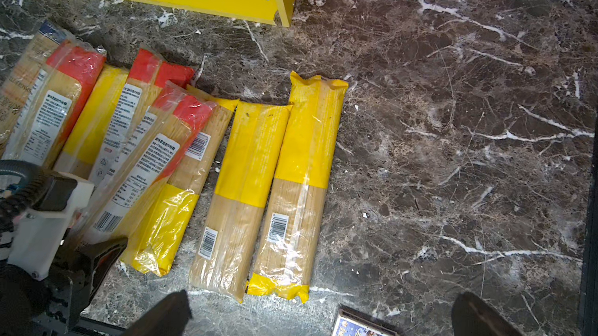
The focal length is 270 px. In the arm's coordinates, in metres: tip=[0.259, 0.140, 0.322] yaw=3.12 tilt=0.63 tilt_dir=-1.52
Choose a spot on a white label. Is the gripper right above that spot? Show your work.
White label: at (148, 164)
Going straight down, the gripper lands at: (330, 224)
Gap right in the image: about -0.250 m
Gap up in the image: about 0.078 m
Image right, in the arm's axes = (cos(yaw), sin(yaw)) = (cos(3.12), sin(3.12)) = (-1.000, 0.022)
Image up, in the arm's axes = (-sin(yaw), cos(yaw)) = (-0.022, -1.000)
Move = gap right * image right + gap up * image up = -0.250 * (-1.000, 0.022) + 0.078 * (-0.022, -1.000) = (0.248, -0.084) m
Target = tip + move = (0.259, 0.140) + (0.248, -0.084) = (0.507, 0.056) m
Length of the move = sqrt(0.248^2 + (-0.084)^2) = 0.262 m
Lined up (within 0.02 m)? 0.262 >= 0.02, so no
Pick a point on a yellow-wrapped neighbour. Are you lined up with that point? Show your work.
Yellow-wrapped neighbour: at (172, 204)
Going straight down, the gripper lands at: (330, 224)
Gap right in the image: about -0.232 m
Gap up in the image: about 0.027 m
Image right, in the arm's axes = (cos(yaw), sin(yaw)) = (cos(3.12), sin(3.12)) = (-1.000, 0.022)
Image up, in the arm's axes = (-sin(yaw), cos(yaw)) = (-0.022, -1.000)
Move = gap right * image right + gap up * image up = -0.232 * (-1.000, 0.022) + 0.027 * (-0.022, -1.000) = (0.231, -0.032) m
Target = tip + move = (0.259, 0.140) + (0.231, -0.032) = (0.490, 0.108) m
Length of the move = sqrt(0.231^2 + (-0.032)^2) = 0.233 m
Lined up (within 0.02 m)? 0.233 >= 0.02, so no
